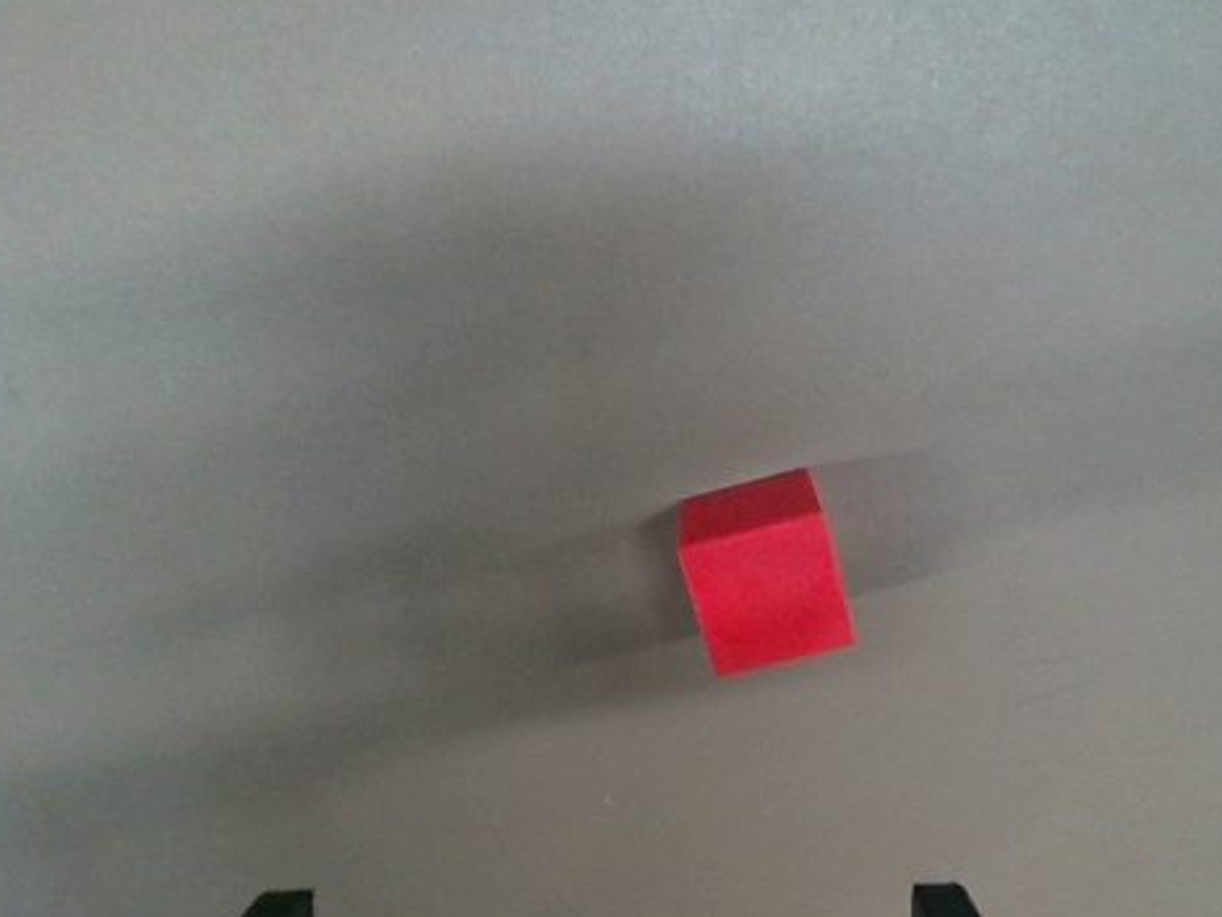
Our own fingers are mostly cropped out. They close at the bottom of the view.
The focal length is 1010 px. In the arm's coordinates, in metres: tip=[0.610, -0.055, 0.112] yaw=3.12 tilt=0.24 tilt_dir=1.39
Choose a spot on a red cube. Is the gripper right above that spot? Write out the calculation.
Red cube: at (766, 570)
Where the gripper would land: (654, 597)
Offset right in the picture ~ 0.030 m
Offset up in the picture ~ 0.022 m
Picture right, in the arm's axes = (cos(yaw), sin(yaw)) = (cos(3.12), sin(3.12)) = (-1.000, 0.022)
Picture up, in the arm's axes = (-sin(yaw), cos(yaw)) = (-0.022, -1.000)
Move = offset right * picture right + offset up * picture up = 0.030 * (-1.000, 0.022) + 0.022 * (-0.022, -1.000) = (-0.030, -0.021) m
Goal = tip + move = (0.610, -0.055) + (-0.030, -0.021) = (0.580, -0.076) m
Distance to move = sqrt((-0.030)**2 + (-0.021)**2) = 0.037 m
Lined up (within 0.02 m)? 0.037 >= 0.02, so no
